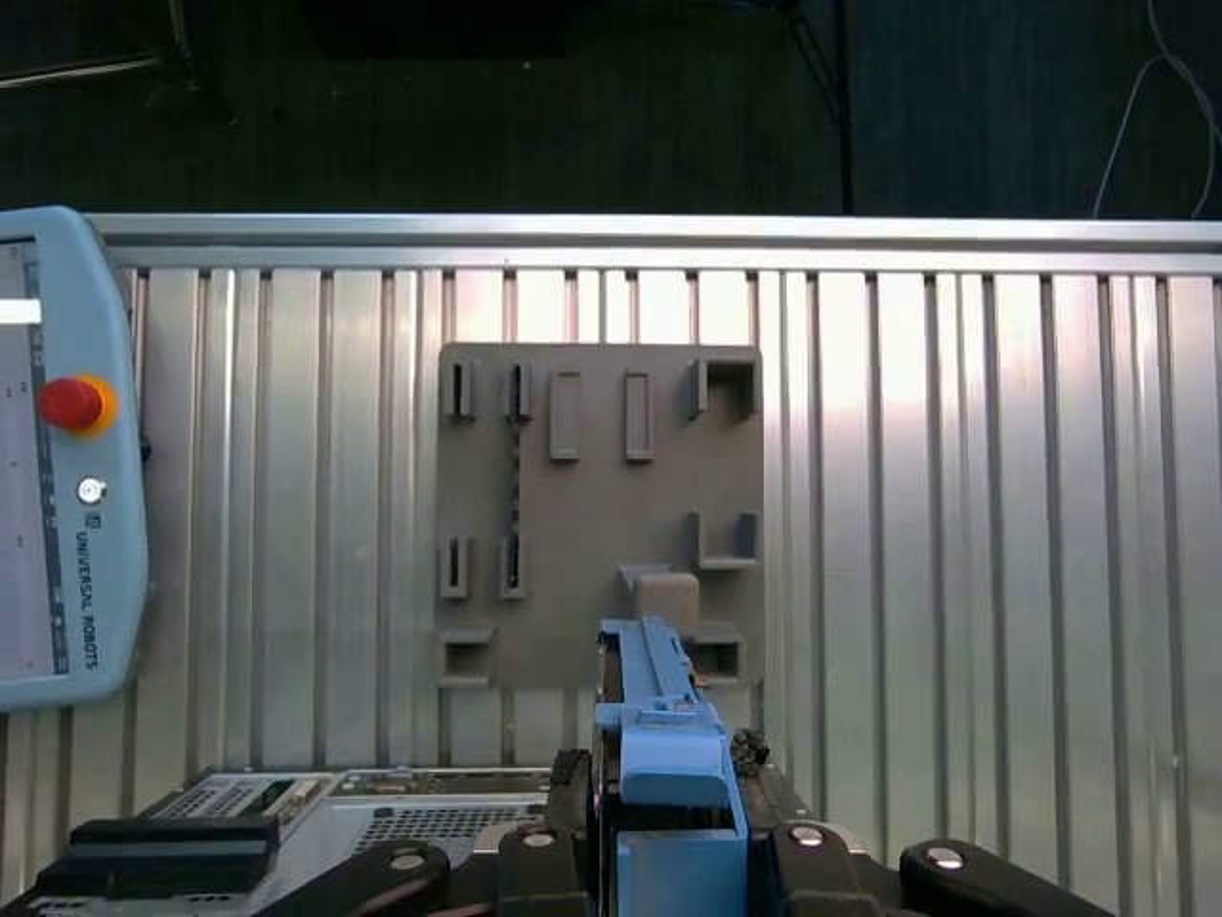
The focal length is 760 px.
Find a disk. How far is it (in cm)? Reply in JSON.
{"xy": [667, 757], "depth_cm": 12.7}
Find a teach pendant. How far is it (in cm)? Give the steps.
Pixel: (56, 457)
Opposite edges: (74, 213), (74, 703)
Span in the image = 703 - 213 = 490 px
Real span ~ 28.8 cm
Depth = focal length * real span / span in the image = 760 * 28.8 / 490 = 44.7 cm
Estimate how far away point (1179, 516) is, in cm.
49.5
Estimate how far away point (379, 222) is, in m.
0.488
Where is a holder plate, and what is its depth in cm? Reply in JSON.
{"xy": [592, 516], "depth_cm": 47.3}
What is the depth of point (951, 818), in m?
0.482
